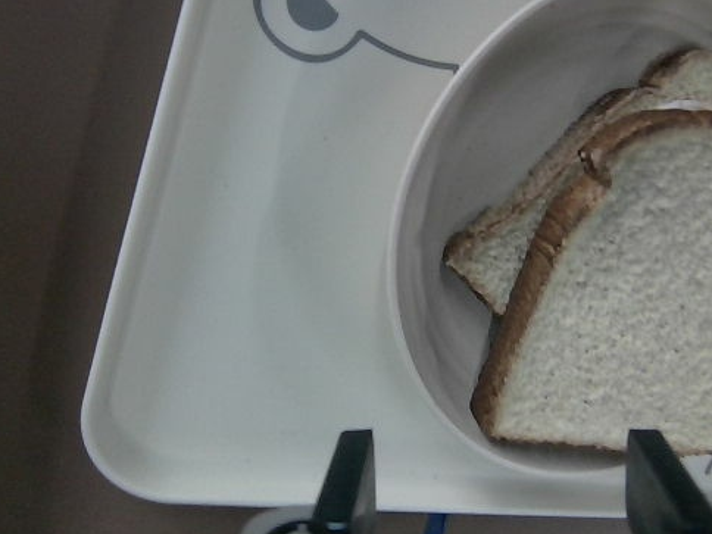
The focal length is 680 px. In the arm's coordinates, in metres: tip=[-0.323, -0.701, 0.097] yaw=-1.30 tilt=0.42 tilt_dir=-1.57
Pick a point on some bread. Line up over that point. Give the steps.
Bread: pixel (668, 265)
Where the gripper would land: (374, 328)
Offset right in the picture ≈ 0.094 m
Offset up in the picture ≈ 0.024 m
Picture right, in the arm's axes = (cos(yaw), sin(yaw)) = (cos(-1.30), sin(-1.30)) = (0.267, -0.964)
Picture up, in the arm's axes = (-sin(yaw), cos(yaw)) = (0.964, 0.267)
Move = offset right × picture right + offset up × picture up = 0.094 × (0.267, -0.964) + 0.024 × (0.964, 0.267) = (0.048, -0.084) m
New position = tip + move = (-0.323, -0.701) + (0.048, -0.084) = (-0.275, -0.785) m
Distance to move = √(0.048² + (-0.084)²) = 0.097 m
Lined up already (within 0.02 m)? 0.097 ≥ 0.02, so no
